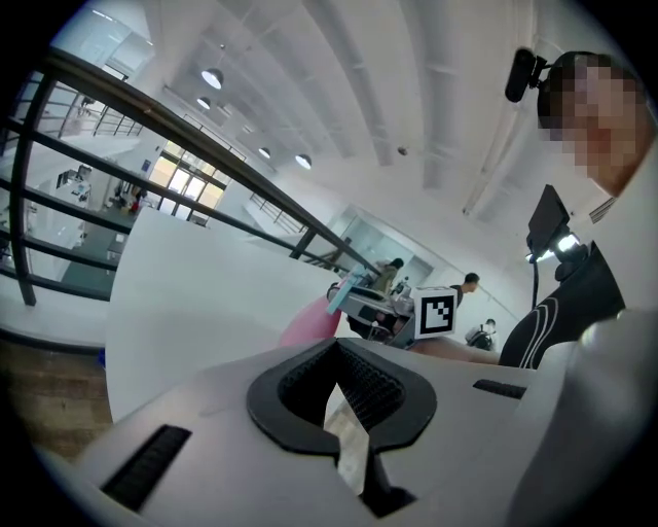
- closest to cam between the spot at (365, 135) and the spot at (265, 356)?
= spot at (265, 356)
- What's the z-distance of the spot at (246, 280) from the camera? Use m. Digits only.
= 0.46
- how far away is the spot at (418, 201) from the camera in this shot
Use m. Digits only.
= 4.05
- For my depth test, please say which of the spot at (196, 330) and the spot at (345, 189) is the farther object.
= spot at (345, 189)
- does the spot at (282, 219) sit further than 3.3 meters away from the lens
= Yes
